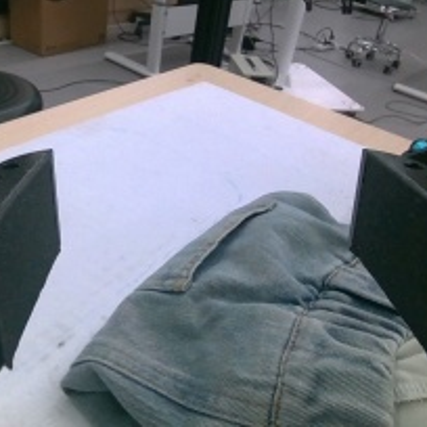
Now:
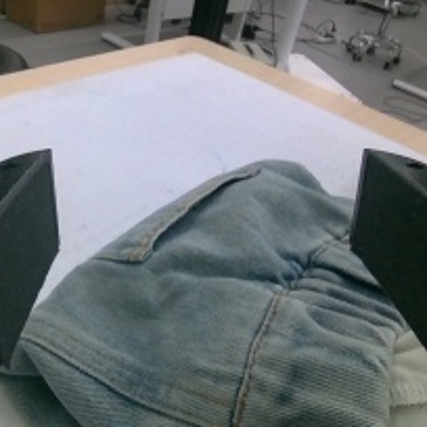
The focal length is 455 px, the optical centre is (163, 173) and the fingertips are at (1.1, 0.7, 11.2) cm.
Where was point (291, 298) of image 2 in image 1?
[311, 317]
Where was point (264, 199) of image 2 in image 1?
[282, 232]
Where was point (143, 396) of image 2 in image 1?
[196, 403]
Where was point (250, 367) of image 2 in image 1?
[281, 376]
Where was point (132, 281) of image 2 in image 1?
[177, 308]
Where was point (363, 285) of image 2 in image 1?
[369, 304]
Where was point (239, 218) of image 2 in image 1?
[262, 250]
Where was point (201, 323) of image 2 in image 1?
[239, 341]
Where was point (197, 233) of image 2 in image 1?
[228, 264]
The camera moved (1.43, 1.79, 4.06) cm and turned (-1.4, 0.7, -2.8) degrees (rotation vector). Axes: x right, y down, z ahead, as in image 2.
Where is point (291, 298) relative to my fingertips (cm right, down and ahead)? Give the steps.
In image 1: (311, 317)
Lens distortion: small, but there's too little parallax to triangulate reliably
Depth ~ 17.2 cm
Right of the camera = (x - centre x) * depth / focal length = (291 - 163) * 17.2 / 455 = 4.8 cm
Down from the camera = (y - centre y) * depth / focal length = (298 - 173) * 17.2 / 455 = 4.7 cm
From the fingertips = (right, down, depth) - fingertips = (4.8, 4.7, 17.2) - (1.1, 0.7, 11.2) = (3.7, 4.0, 6.0) cm
Would the fingertips close on that exact spot? no
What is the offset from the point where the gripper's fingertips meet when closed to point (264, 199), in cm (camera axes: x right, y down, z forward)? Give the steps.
In image 1: (282, 232)
Lens distortion: small
Without the rotation = (282, 232) rotated by (1.4, -0.7, 2.8) degrees = (273, 226)
Parallax in y = 226 - 199 = 27 px
Pixels from centre = 226 - 173 = 53 px
Depth = (focal length * move down - pixels from centre * move ahead) / parallax = (455 * 1.79 - 53 * 4.06) / 27 = (814.45 - 215.18) / 27 = 599.27 / 27 = 22.2 cm
Right of the camera = (x - centre x) * depth / focal length = (264 - 163) * 22.2 / 455 = 4.9 cm
Down from the camera = (y - centre y) * depth / focal length = (199 - 173) * 22.2 / 455 = 1.3 cm
From the fingertips = (right, down, depth) - fingertips = (4.9, 1.3, 22.2) - (1.1, 0.7, 11.2) = (3.8, 0.6, 11.0) cm
Would the fingertips close on that exact spot? no
